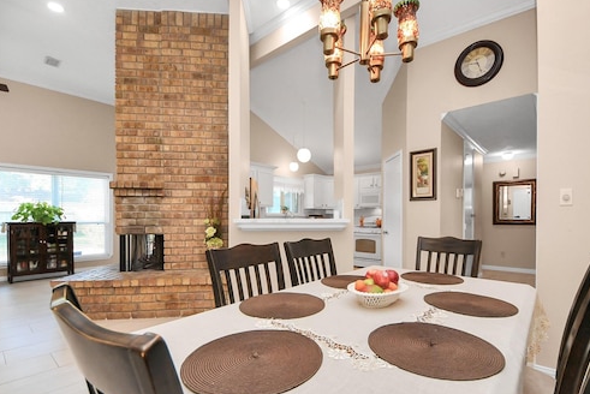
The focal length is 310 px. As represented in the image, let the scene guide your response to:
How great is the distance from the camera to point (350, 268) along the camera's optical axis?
114 inches

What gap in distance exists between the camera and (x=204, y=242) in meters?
3.44

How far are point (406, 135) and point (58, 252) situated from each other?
18.3ft

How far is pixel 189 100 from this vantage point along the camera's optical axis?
3534 mm

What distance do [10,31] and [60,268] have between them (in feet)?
10.9

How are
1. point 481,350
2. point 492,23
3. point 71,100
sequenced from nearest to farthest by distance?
point 481,350 < point 492,23 < point 71,100

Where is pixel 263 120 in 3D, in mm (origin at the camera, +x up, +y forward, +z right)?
(1552, 6553, -606)

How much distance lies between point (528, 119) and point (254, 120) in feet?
15.2

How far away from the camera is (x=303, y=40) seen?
11.5ft

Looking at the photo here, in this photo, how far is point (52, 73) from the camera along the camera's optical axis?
5.04 metres

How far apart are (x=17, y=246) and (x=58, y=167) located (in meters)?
1.41

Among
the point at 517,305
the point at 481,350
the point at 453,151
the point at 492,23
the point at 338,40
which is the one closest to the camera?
the point at 481,350

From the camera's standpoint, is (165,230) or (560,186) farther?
(165,230)

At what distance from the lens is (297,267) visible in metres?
1.72

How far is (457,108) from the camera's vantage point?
329cm

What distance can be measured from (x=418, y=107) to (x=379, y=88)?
3.94 feet

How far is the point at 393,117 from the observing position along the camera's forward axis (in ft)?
14.1

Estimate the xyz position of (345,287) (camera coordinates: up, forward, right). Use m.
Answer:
(-0.44, 1.42, 0.25)

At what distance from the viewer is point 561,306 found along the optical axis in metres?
1.75

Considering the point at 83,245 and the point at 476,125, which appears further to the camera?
the point at 83,245

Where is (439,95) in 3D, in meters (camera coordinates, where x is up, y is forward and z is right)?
(1.14, 3.44, 1.65)

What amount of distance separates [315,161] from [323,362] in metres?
6.77

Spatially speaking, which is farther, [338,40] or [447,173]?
[447,173]
